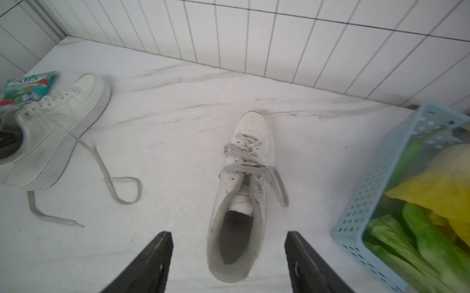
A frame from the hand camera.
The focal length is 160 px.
- What side-to-side motion aligns the claw with the blue basket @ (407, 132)?
- Looks like 11.6 inches right.
- What is the separation between the fingertips and the shoe @ (250, 179)?
- Something like 5.5 inches.
- Going 10 inches along the direction the fingers point: short of the blue basket still? (Y/N)
- N
